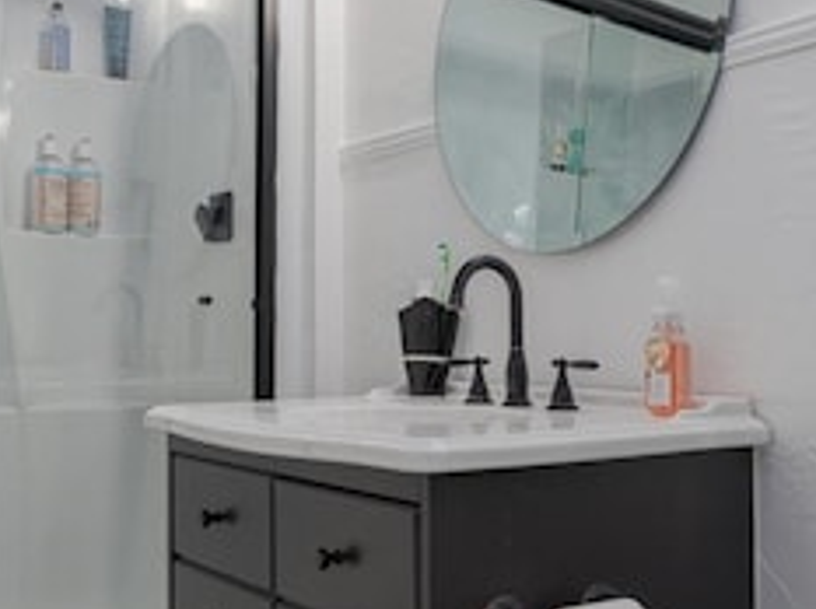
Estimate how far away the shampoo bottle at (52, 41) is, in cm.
244.5
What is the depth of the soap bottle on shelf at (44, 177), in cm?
246.5
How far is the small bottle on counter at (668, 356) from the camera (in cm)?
157.1
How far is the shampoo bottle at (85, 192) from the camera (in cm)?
251.4
